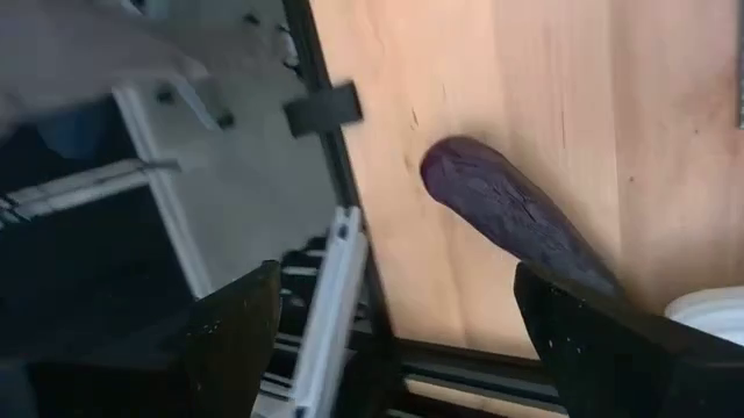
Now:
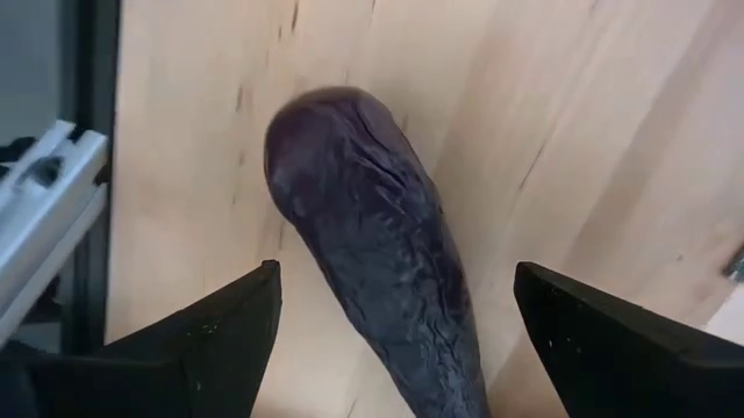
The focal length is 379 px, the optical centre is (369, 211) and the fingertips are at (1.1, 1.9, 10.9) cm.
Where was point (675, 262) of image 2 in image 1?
[696, 135]
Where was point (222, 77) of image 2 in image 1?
[395, 156]
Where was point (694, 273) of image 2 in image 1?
[715, 136]
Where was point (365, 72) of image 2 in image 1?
[455, 122]
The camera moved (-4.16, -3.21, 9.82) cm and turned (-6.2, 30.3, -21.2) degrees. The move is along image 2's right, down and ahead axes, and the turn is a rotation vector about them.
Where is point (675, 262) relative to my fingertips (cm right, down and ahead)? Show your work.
Same point in image 1: (696, 135)
Lens distortion: small
With the camera's turn undone = (696, 135) rotated by (6.2, -30.3, 21.2) degrees = (454, 179)
Parallax in x = 454 - 675 = -221 px
Pixels from centre = 454 - 369 = 85 px
Depth = (focal length * move right - pixels from centre * move ahead) / parallax = (379 * (-4.16) - 85 * 9.82) / (-221) = (-1576.64 - 834.7) / (-221) = -2411.34 / (-221) = 10.9 cm
Right of the camera = (x - centre x) * depth / focal length = (675 - 369) * 10.9 / 379 = 8.8 cm
Down from the camera = (y - centre y) * depth / focal length = (262 - 211) * 10.9 / 379 = 1.5 cm
Offset = (right, down, depth) - fingertips = (8.8, 1.5, 10.9) - (1.1, 1.9, 10.9) = (7.7, -0.4, 0.0) cm
Between the fingers? no
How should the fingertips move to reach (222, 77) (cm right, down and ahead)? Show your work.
Same point in image 1: (395, 156)
Lens distortion: small
With the camera's turn undone = (395, 156) rotated by (6.2, -30.3, 21.2) degrees = (215, 80)
Parallax in x = 215 - 222 = -7 px, too small to triangulate
Depth by eye ≈ 11.5 cm
Right of the camera = (x - centre x) * depth / focal length = (222 - 369) * 11.5 / 379 = -4.5 cm
Down from the camera = (y - centre y) * depth / focal length = (77 - 211) * 11.5 / 379 = -4.1 cm
Offset = (right, down, depth) - fingertips = (-4.5, -4.1, 11.5) - (1.1, 1.9, 10.9) = (-5.6, -6.0, 0.6) cm
Between the fingers? no
